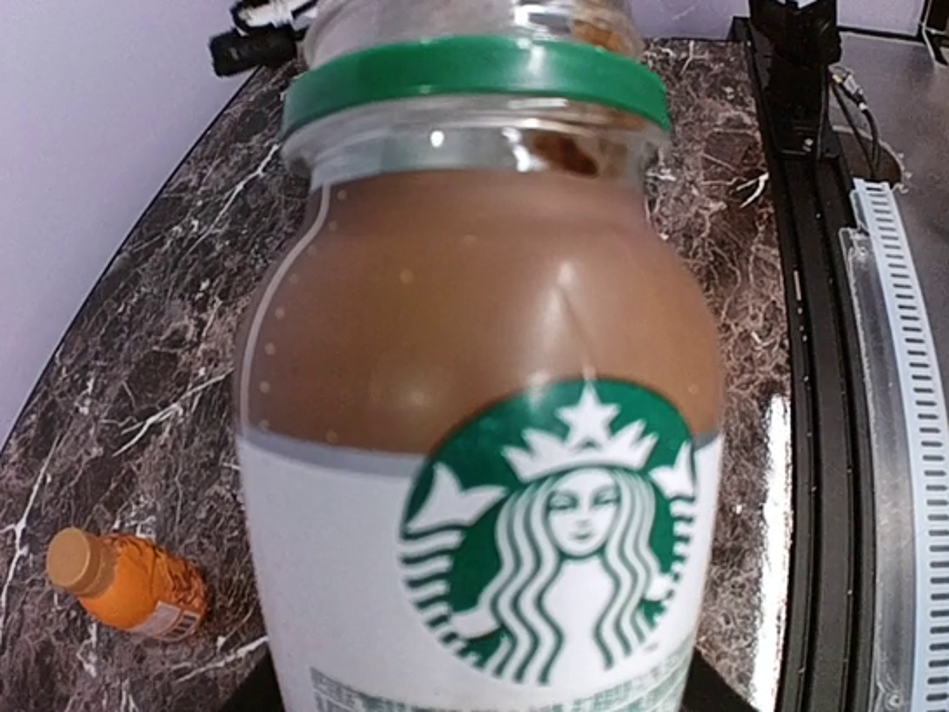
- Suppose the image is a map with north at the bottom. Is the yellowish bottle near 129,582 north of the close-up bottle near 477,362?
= yes
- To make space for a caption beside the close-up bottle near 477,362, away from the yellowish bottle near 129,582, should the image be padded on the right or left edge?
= right
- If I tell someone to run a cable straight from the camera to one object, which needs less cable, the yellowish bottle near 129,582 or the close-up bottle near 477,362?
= the close-up bottle
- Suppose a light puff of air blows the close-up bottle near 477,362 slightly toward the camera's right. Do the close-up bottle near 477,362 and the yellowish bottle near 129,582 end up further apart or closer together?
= further apart
